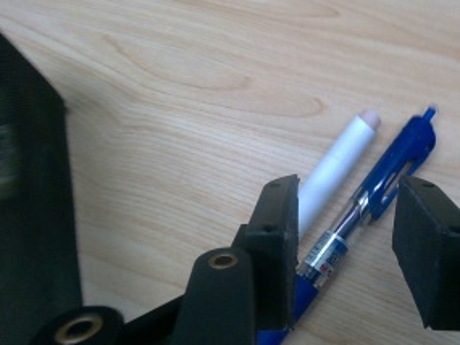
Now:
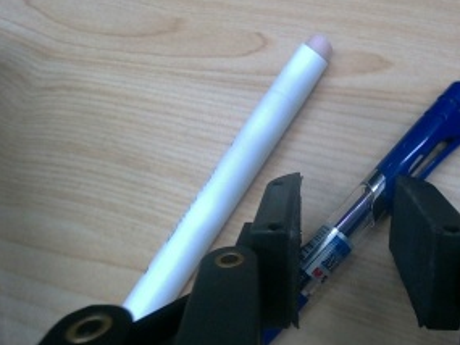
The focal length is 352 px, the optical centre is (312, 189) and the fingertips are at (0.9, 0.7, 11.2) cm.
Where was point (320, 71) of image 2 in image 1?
[369, 141]
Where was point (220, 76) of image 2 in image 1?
[281, 133]
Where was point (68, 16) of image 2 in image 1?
[153, 65]
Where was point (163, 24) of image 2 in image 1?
[235, 81]
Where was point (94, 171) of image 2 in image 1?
[170, 204]
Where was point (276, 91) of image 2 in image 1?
[334, 155]
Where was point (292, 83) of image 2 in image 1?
[348, 149]
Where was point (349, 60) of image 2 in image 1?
[393, 131]
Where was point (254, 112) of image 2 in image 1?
[314, 170]
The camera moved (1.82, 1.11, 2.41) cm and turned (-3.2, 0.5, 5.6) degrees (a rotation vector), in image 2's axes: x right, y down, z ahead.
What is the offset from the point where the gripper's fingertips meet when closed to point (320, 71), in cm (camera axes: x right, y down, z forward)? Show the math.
Match in image 1: (369, 141)
Lens distortion: small
With the camera's turn undone = (369, 141) rotated by (3.2, -0.5, -5.6) degrees = (360, 116)
Parallax in y = 116 - 71 = 45 px
Pixels from centre = 116 - 189 = -73 px
Depth = (focal length * move down - pixels from centre * move ahead) / parallax = (352 * 1.11 - (-73) * 2.41) / 45 = (390.72 - (-175.93)) / 45 = 566.65 / 45 = 12.6 cm
Right of the camera = (x - centre x) * depth / focal length = (320 - 312) * 12.6 / 352 = 0.3 cm
Down from the camera = (y - centre y) * depth / focal length = (71 - 189) * 12.6 / 352 = -4.2 cm
From the fingertips = (right, down, depth) - fingertips = (0.3, -4.2, 12.6) - (0.9, 0.7, 11.2) = (-0.6, -4.9, 1.4) cm
Between the fingers? no
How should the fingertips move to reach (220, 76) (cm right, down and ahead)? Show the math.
Match in image 1: (281, 133)
Lens distortion: small
With the camera's turn undone = (281, 133) rotated by (3.2, -0.5, -5.6) degrees = (271, 116)
Parallax in x = 271 - 220 = 51 px
Pixels from centre = 271 - 312 = -41 px
Depth = (focal length * move right - pixels from centre * move ahead) / parallax = (352 * 1.82 - (-41) * 2.41) / 51 = (640.64 - (-98.81)) / 51 = 739.45 / 51 = 14.5 cm
Right of the camera = (x - centre x) * depth / focal length = (220 - 312) * 14.5 / 352 = -3.8 cm
Down from the camera = (y - centre y) * depth / focal length = (76 - 189) * 14.5 / 352 = -4.7 cm
From the fingertips = (right, down, depth) - fingertips = (-3.8, -4.7, 14.5) - (0.9, 0.7, 11.2) = (-4.7, -5.4, 3.3) cm
Between the fingers? no
